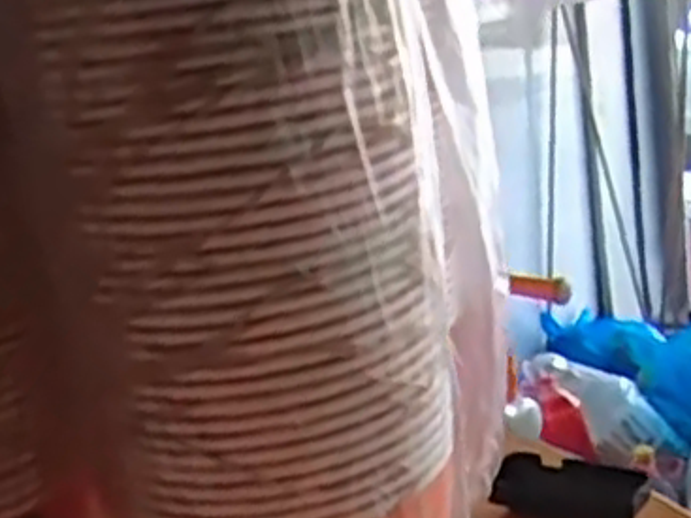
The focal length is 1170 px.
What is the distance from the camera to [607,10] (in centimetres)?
230.3

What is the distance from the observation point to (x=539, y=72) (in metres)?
2.338

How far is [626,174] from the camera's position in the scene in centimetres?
263.0

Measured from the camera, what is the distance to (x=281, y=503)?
50.1cm

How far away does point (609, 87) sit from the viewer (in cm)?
244.9

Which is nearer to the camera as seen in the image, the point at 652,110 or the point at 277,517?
the point at 277,517

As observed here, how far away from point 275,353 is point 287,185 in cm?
6.9

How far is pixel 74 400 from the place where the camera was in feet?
1.751

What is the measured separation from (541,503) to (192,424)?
0.348m

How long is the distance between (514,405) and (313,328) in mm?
1258

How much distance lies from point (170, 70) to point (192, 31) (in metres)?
0.018

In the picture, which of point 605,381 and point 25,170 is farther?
point 605,381

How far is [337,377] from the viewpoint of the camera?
19.39 inches

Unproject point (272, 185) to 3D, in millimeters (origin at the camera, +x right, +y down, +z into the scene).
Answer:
(-29, -29, 467)

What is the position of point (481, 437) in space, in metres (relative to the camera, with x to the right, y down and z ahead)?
(0.085, 0.112, 0.729)

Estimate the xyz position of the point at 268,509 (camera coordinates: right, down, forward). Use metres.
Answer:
(-0.032, 0.105, 0.501)

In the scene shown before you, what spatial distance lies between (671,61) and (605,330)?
0.638 meters

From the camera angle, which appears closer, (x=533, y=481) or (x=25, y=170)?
(x=25, y=170)

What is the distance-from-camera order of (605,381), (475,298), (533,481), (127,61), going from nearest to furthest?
1. (127,61)
2. (475,298)
3. (533,481)
4. (605,381)

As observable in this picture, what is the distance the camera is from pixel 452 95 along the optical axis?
2.177ft

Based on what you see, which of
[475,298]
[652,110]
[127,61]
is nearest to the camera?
[127,61]

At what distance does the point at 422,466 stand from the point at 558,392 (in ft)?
5.525

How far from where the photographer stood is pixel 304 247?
47.7cm
